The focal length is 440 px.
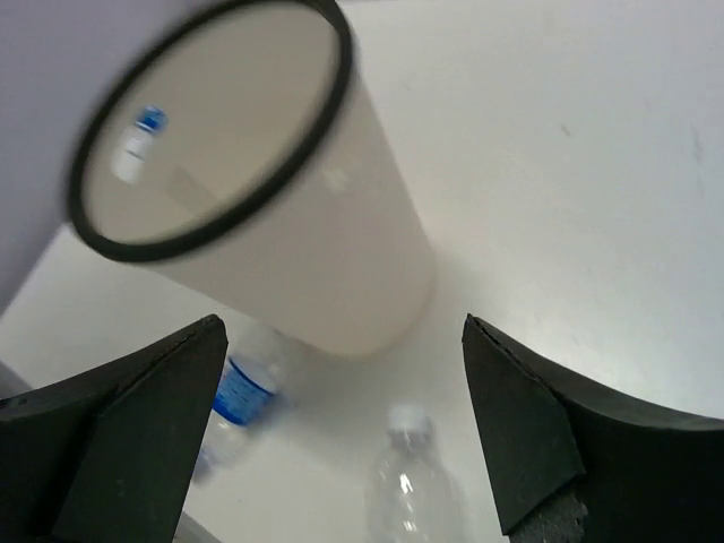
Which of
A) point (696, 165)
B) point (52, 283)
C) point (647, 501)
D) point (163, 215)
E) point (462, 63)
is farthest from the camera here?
point (52, 283)

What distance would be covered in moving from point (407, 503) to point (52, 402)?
325 millimetres

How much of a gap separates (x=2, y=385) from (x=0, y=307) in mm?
155

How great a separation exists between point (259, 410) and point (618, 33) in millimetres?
527

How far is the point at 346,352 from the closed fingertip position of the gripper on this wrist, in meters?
0.260

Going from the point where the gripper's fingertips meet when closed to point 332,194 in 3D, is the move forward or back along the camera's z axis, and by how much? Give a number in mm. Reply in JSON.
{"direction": "forward", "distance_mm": 85}

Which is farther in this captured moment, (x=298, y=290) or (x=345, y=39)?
(x=298, y=290)

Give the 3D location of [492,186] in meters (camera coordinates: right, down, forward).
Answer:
(0.130, -0.092, 0.441)

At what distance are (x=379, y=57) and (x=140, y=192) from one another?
0.412 m

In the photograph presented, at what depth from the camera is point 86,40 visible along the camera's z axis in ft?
2.351

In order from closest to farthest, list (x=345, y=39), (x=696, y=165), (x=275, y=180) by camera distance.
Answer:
(x=275, y=180) → (x=345, y=39) → (x=696, y=165)

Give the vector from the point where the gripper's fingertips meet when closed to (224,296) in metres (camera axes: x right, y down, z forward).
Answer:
(-0.077, -0.005, 0.119)

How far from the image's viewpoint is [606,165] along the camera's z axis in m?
0.403

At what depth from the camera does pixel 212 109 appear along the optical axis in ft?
1.051

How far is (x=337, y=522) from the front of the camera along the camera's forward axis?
361 millimetres

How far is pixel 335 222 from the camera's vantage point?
0.251 m

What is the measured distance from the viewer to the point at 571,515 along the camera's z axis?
0.075 metres

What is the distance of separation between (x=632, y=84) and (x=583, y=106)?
49 millimetres

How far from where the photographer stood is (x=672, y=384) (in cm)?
31.3

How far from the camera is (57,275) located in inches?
26.40

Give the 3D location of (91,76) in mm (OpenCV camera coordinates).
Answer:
(-456, -339, 735)

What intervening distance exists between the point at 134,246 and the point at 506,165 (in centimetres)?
35.7

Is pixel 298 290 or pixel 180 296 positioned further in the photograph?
pixel 180 296

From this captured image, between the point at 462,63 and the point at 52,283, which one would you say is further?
the point at 52,283

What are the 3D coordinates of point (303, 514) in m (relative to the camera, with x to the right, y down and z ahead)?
(-0.050, 0.201, 0.374)

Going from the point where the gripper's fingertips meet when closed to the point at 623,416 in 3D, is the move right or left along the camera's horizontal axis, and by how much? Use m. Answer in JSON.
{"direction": "right", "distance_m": 0.047}

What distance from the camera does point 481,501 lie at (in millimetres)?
327
